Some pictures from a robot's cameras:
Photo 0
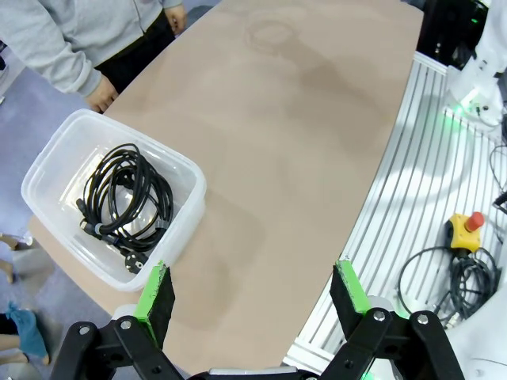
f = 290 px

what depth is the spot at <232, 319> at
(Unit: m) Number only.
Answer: 0.423
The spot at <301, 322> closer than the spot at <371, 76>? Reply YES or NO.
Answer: YES
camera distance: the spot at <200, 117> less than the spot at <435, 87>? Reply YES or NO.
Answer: YES
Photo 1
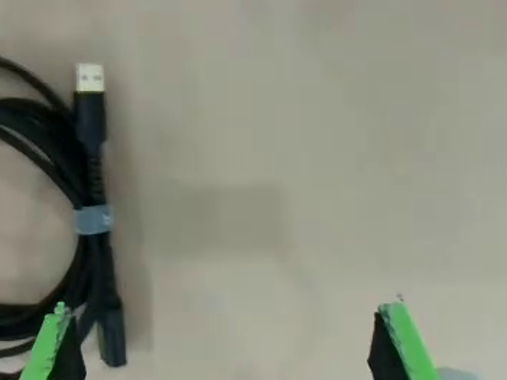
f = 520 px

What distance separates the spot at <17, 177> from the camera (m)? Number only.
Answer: 0.230
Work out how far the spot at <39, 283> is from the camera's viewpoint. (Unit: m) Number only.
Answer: 0.239
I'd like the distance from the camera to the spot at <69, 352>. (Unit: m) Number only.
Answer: 0.129
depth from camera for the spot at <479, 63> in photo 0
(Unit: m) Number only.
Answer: 0.576
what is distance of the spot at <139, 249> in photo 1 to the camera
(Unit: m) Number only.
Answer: 0.236
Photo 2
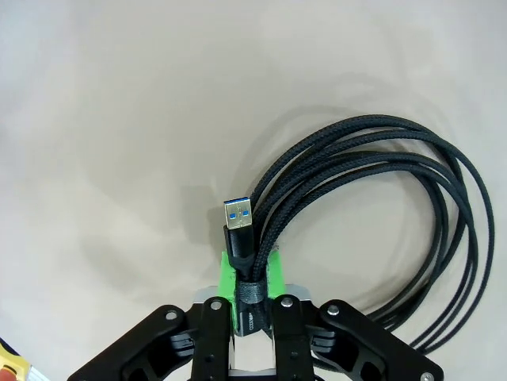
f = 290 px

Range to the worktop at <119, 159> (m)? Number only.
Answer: 0.134
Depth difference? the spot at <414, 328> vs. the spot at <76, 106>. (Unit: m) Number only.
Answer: 0.065
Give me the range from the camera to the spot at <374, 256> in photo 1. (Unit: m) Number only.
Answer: 0.238
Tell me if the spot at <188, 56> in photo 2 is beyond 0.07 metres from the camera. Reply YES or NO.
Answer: YES
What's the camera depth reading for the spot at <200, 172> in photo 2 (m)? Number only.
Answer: 0.140
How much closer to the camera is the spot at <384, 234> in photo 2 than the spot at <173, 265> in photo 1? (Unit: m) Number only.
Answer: 0.080
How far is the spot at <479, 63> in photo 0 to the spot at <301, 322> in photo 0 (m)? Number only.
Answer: 0.836
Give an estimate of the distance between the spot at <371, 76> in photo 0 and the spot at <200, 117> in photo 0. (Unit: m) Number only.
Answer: 0.402
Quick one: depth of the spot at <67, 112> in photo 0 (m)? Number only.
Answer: 1.798
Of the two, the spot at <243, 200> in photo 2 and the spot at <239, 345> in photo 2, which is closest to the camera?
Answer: spot at <243, 200> in photo 2
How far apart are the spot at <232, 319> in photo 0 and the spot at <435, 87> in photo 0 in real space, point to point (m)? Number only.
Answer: 0.904
